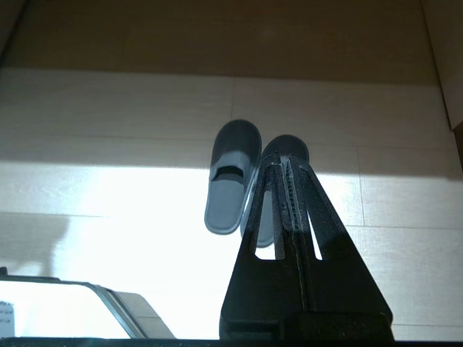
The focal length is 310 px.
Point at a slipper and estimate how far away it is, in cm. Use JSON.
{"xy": [236, 151], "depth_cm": 67.0}
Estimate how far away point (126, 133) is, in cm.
75.4
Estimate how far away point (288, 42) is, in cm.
87.4
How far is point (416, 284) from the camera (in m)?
0.647
